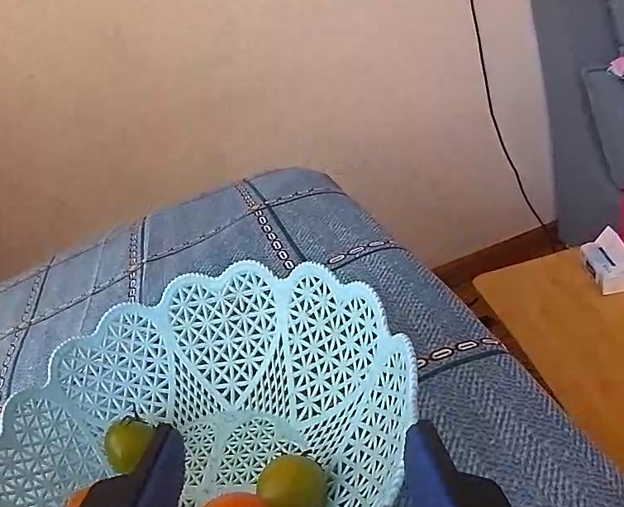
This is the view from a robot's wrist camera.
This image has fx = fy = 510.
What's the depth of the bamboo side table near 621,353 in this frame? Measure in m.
About 0.768 m

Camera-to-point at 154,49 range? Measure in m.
About 1.051 m

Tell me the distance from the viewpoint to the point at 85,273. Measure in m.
About 0.485 m

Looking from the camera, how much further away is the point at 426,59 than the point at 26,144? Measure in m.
About 0.177 m

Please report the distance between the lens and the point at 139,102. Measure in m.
About 1.090 m

